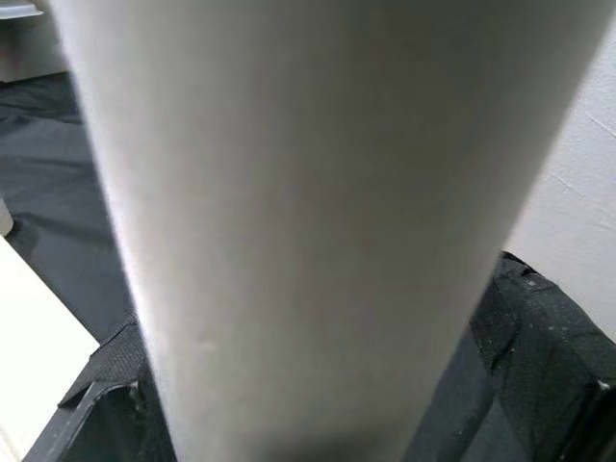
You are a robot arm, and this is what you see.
What's the z-distance of the spot at (167, 53) from the camera? Answer: The depth at the spot at (167, 53) is 4.6 cm.
What's the z-distance of the spot at (17, 246) from the camera? Answer: The depth at the spot at (17, 246) is 26.8 cm.
What's the z-distance of the spot at (116, 358) from the camera? Answer: The depth at the spot at (116, 358) is 6.7 cm.
What's the z-distance of the spot at (392, 241) from the camera? Answer: The depth at the spot at (392, 241) is 4.6 cm.
What's the z-distance of the spot at (372, 168) from the camera? Answer: The depth at the spot at (372, 168) is 4.1 cm.
What's the z-distance of the spot at (571, 258) from the camera? Answer: The depth at the spot at (571, 258) is 35.0 cm.
Distance of the spot at (392, 241) relative to the spot at (116, 358)? Answer: The vector from the spot at (116, 358) to the spot at (392, 241) has a length of 5.2 cm.
please estimate depth for the spot at (126, 396) Answer: The depth at the spot at (126, 396) is 6.2 cm.
